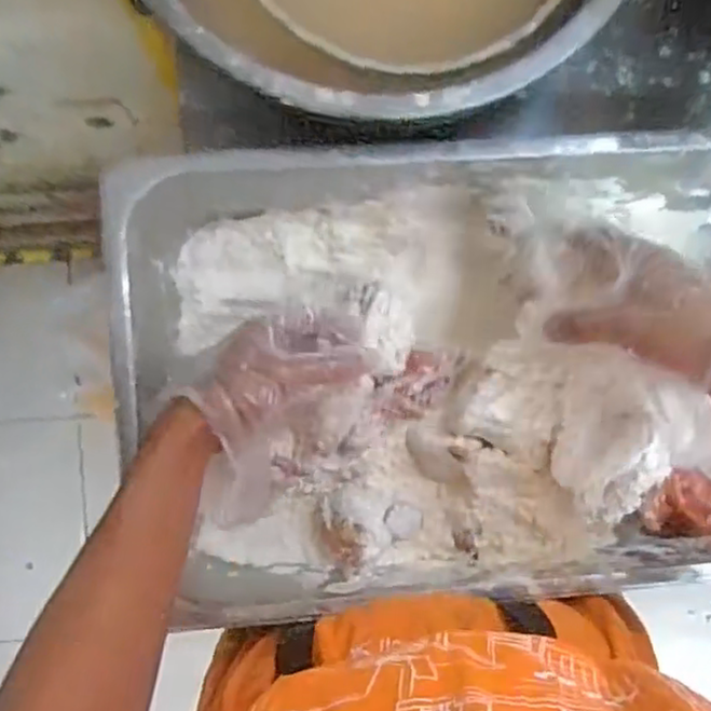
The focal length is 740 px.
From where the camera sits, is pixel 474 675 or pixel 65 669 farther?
pixel 65 669

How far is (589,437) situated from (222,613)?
28.4 cm

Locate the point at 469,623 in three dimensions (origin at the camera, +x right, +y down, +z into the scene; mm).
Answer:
(68, 159, 419)

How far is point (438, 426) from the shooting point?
1.835ft

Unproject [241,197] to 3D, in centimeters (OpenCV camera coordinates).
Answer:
(-8.6, -11.9, 61.4)

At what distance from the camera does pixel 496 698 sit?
0.924 feet

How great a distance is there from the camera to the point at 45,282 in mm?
1451

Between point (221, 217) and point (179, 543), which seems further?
point (221, 217)

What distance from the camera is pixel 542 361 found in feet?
1.70

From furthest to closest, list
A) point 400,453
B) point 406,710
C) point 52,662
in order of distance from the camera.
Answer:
point 400,453 > point 52,662 > point 406,710

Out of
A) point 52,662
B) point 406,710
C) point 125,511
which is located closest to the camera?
point 406,710

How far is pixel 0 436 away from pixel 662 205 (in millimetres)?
1249

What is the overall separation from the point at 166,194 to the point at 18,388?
3.167ft

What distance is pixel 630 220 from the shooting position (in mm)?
620

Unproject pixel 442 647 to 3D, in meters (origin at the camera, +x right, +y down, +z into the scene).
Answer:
(0.040, 0.135, 0.327)

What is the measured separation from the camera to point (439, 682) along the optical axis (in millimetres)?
299

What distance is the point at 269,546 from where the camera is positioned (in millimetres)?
602

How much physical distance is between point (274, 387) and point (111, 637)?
0.17 m

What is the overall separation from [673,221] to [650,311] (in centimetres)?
23.4

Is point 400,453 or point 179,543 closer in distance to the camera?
point 179,543

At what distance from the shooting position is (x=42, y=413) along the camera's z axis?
1.47 metres

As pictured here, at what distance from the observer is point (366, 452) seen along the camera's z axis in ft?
1.86

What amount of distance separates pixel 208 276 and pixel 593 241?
30.5 centimetres
